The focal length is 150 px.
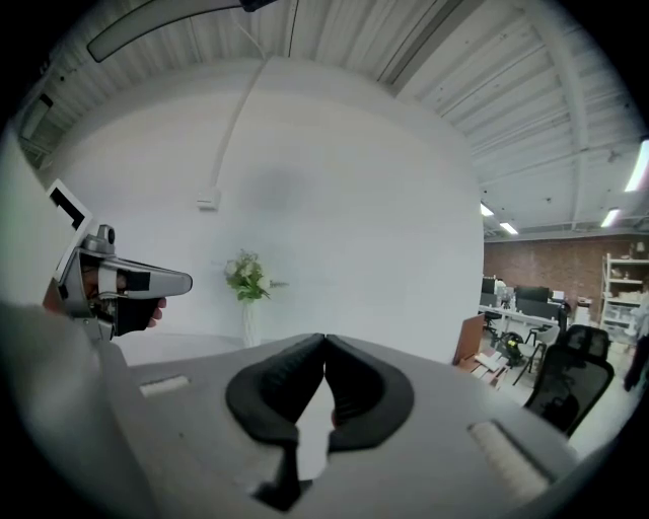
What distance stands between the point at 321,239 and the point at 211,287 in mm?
509

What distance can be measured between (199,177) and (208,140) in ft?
0.70

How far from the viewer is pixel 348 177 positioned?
68.2 cm

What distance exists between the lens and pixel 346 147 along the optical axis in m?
0.68

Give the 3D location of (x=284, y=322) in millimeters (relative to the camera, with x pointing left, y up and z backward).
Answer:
(182, -270, -611)

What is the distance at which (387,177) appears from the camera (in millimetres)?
739

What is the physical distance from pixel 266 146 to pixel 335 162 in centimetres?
33.6

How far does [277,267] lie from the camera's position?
1.986 feet

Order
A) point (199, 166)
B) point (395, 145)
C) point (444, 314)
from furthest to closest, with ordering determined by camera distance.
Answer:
point (444, 314)
point (395, 145)
point (199, 166)

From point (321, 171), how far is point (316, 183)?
7.1 cm

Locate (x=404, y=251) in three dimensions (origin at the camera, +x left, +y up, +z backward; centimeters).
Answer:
(-40.6, 4.1, -75.7)

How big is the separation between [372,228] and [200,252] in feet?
2.54

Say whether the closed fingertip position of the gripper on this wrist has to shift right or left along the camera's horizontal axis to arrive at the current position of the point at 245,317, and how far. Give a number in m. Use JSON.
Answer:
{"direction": "left", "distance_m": 0.274}

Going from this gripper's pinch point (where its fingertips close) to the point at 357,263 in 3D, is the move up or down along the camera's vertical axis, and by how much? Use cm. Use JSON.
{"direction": "up", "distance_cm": 3.7}

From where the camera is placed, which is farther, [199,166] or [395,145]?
[395,145]

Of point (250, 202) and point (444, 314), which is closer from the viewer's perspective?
point (250, 202)

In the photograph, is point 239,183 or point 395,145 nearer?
point 239,183

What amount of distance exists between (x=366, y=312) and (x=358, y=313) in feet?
0.14

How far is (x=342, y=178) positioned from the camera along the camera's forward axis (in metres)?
0.68

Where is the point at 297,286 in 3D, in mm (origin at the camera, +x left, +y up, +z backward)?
(124, -112, -626)

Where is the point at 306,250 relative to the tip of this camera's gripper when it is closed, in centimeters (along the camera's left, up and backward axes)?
(7.9, 9.0, -52.8)

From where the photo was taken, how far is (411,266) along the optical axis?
771 mm

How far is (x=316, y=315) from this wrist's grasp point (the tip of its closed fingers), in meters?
0.57

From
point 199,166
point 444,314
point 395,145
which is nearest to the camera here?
point 199,166

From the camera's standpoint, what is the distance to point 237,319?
0.56 metres

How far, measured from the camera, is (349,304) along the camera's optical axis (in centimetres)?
68.1

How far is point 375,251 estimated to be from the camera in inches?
28.12
